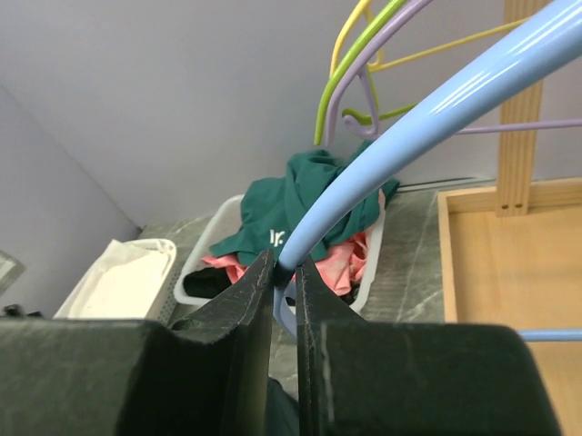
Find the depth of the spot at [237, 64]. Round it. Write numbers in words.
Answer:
Twenty-five inches
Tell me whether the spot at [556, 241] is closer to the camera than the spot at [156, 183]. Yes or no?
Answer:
Yes
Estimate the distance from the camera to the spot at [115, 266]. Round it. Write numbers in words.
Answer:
Thirty-two inches
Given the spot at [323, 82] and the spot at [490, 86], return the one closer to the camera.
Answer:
The spot at [490, 86]
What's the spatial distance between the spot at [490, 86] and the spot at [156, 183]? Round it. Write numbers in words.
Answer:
Thirty-six inches
